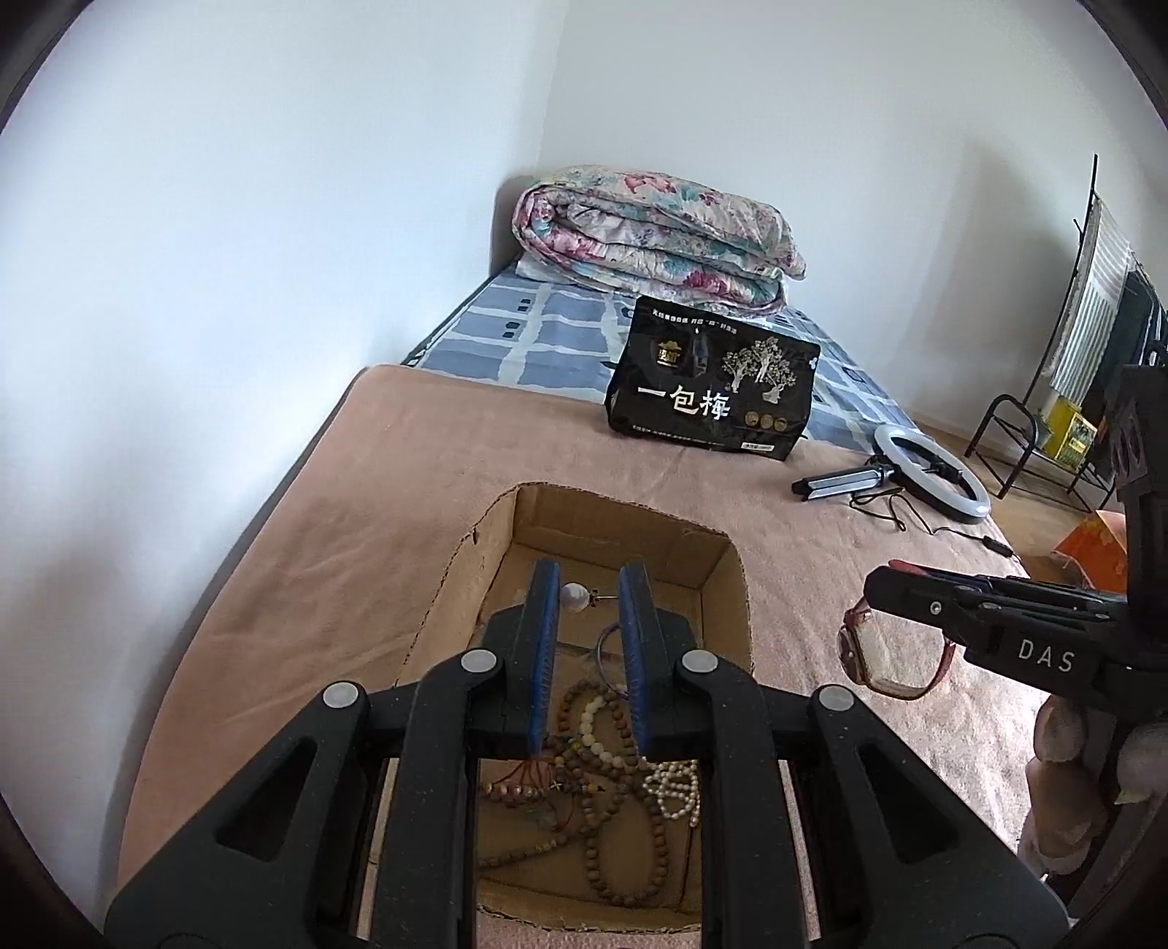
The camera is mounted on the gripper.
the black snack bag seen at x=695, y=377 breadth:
145 millimetres
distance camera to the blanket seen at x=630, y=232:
977 millimetres
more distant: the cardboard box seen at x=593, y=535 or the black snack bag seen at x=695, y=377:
the black snack bag
